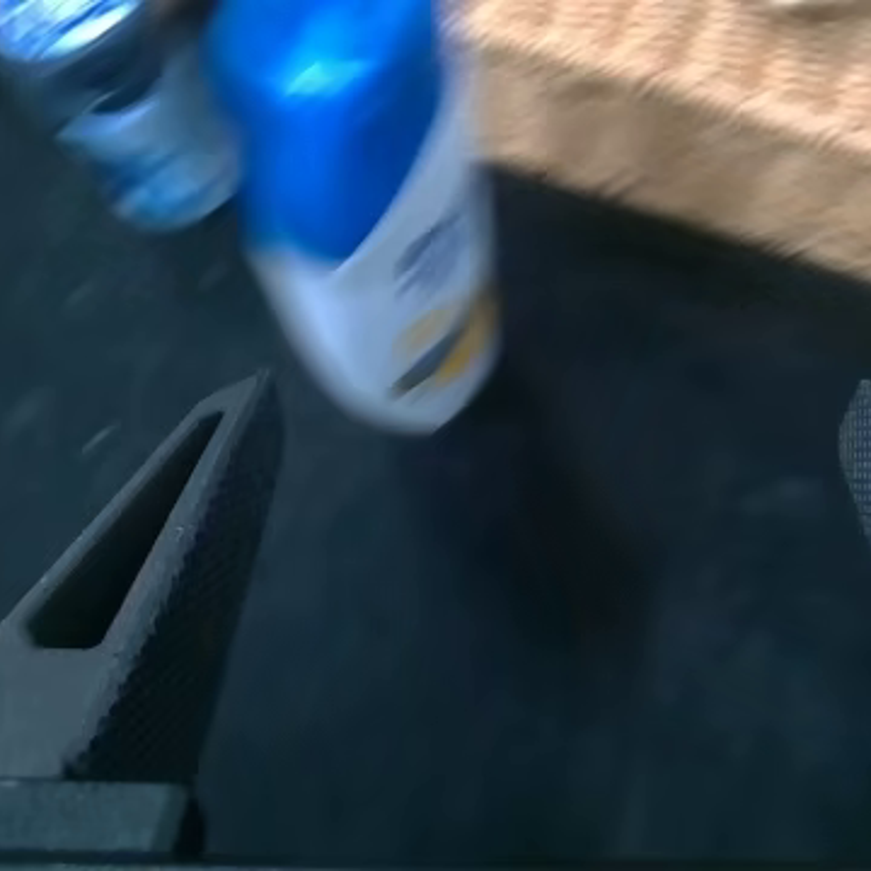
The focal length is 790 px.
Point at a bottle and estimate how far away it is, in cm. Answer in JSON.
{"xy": [112, 85], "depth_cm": 22.7}
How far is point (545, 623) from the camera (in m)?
0.25
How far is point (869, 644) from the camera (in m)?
0.24
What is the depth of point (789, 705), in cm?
24.1
